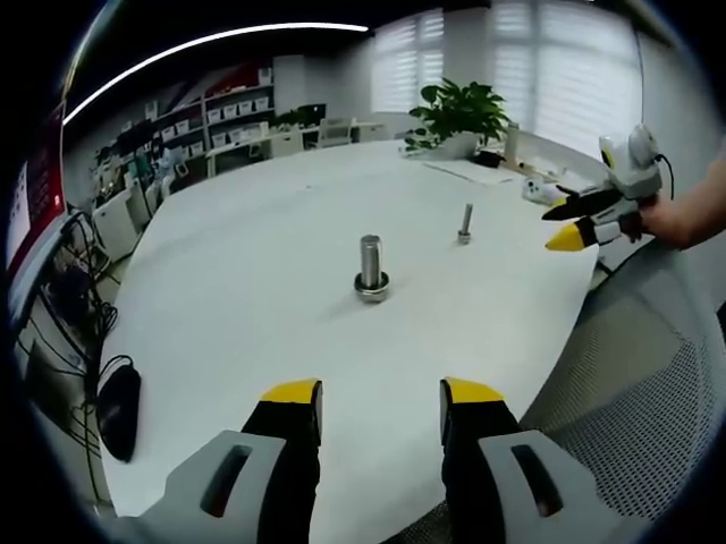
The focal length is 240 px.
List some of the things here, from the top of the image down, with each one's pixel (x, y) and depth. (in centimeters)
- white storage bin: [245, 107]; 349.6 cm
- white storage bin: [230, 111]; 338.2 cm
- black monitor: [314, 113]; 307.9 cm
- white storage bin: [214, 115]; 322.6 cm
- green potted plant: [454, 118]; 77.2 cm
- gray mesh chair: [331, 132]; 265.5 cm
- white storage bin: [236, 135]; 371.5 cm
- white storage bin: [219, 141]; 357.6 cm
- white storage bin: [195, 150]; 336.0 cm
- metal bolt: [464, 236]; 34.0 cm
- metal bolt: [370, 244]; 21.4 cm

